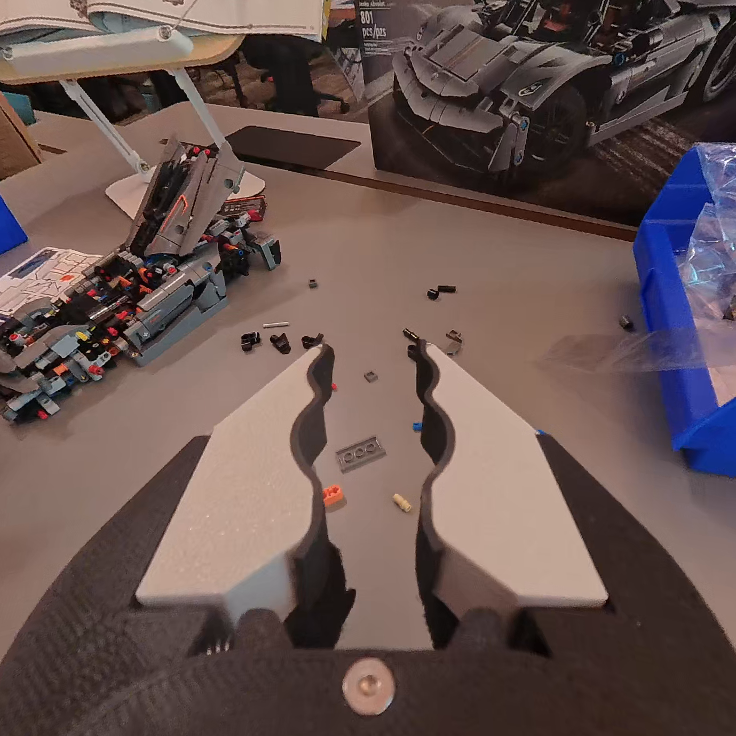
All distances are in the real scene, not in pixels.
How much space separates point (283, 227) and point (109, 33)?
0.831ft

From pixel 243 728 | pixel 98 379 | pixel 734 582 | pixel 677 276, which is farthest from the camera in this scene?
pixel 98 379

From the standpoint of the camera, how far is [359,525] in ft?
0.84

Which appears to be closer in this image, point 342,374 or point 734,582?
point 734,582

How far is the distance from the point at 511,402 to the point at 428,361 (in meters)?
0.20

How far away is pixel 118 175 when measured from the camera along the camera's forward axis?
2.281ft

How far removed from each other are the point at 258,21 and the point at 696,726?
0.57 meters

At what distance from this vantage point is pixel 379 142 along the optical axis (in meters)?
0.56

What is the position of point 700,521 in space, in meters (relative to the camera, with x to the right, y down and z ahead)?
(0.183, 0.085, 0.229)

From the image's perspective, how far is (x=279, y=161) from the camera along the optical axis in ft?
2.15

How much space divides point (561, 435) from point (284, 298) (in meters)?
0.28

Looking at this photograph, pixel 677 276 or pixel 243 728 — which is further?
pixel 677 276

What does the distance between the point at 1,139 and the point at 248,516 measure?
120.2cm

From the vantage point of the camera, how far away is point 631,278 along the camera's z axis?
37.3 cm

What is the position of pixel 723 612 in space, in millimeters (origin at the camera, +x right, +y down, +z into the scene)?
(172, 119, 199)

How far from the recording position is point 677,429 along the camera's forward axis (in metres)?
0.23

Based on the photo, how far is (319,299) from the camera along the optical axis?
16.30 inches

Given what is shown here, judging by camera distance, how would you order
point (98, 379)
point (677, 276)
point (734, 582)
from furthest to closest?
point (98, 379), point (677, 276), point (734, 582)

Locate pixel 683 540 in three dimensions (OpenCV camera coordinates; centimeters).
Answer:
(17.0, 9.3, 22.4)

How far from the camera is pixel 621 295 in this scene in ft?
1.18

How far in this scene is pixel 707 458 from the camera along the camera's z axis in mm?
231

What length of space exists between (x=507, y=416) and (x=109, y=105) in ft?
15.97

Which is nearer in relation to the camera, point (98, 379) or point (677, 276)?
point (677, 276)
